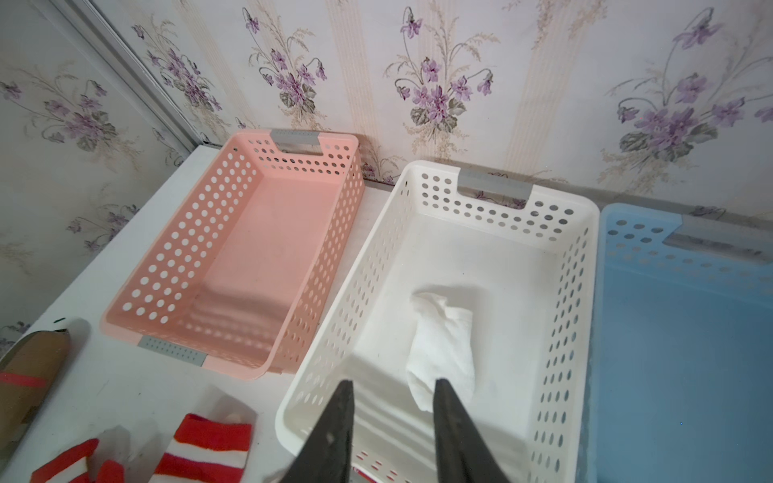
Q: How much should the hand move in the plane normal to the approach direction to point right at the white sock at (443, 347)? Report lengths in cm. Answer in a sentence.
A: It's 5.2 cm to the right and 11.9 cm down.
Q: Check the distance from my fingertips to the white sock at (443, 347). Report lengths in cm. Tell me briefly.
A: My estimate: 18.6 cm.
